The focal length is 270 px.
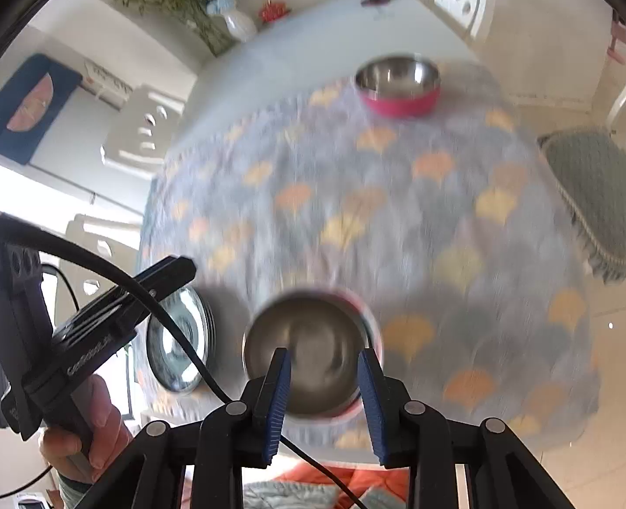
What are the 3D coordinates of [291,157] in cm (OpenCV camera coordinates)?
(-3.3, -15.4, 40.4)

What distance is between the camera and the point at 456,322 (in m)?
0.242

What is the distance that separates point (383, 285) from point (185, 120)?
0.735 m

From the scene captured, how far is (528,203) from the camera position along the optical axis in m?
0.238

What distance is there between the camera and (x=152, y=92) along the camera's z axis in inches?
27.94

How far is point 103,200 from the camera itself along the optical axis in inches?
36.35

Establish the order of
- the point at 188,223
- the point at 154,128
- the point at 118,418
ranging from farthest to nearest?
the point at 154,128 > the point at 188,223 > the point at 118,418

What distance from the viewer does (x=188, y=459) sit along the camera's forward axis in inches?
2.17

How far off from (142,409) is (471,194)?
2.254ft

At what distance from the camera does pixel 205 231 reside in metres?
0.438

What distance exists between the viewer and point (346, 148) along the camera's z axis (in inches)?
14.42

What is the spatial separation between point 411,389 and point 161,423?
251mm

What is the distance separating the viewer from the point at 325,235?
338 mm

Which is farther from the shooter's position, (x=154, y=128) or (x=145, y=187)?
(x=145, y=187)

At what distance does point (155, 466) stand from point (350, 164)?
36.9 cm

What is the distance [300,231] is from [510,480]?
0.338 meters

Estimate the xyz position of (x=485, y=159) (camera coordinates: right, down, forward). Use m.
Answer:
(0.214, -0.128, 0.276)

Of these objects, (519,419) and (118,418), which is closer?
(118,418)

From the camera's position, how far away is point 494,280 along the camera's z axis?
23.6 cm

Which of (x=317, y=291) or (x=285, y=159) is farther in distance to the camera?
(x=285, y=159)

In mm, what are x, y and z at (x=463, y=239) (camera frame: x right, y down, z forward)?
(165, -20, 263)

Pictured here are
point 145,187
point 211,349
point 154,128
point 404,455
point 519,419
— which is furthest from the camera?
point 145,187

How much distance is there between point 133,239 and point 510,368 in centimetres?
92.4
